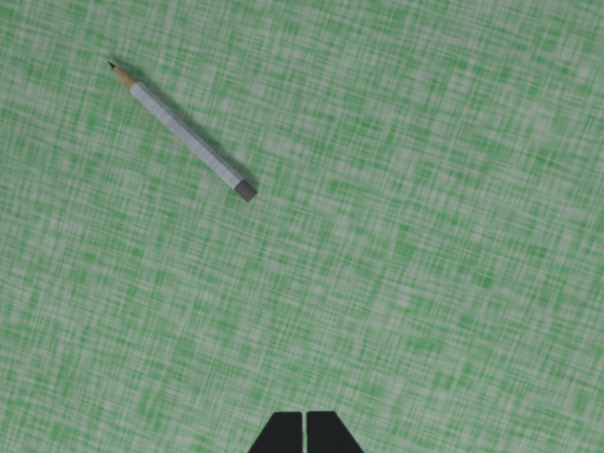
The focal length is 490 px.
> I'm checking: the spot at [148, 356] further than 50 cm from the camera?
no
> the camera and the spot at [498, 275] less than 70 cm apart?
yes
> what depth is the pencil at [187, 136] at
31.3 cm
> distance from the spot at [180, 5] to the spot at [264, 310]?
20.8 cm
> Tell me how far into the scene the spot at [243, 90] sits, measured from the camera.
31.7 cm
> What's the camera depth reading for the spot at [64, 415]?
34.7 cm
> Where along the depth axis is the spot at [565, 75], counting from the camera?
30.3 cm
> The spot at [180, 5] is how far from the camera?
31.5 cm
